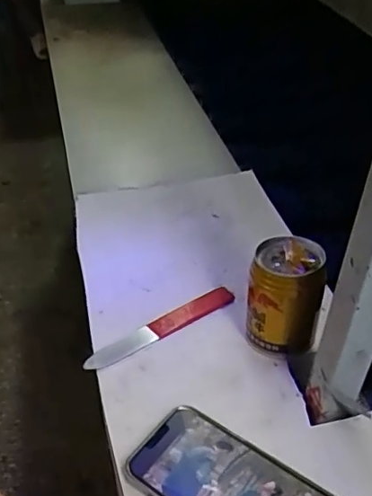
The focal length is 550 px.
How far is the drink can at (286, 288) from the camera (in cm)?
48.7
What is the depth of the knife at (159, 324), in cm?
53.1
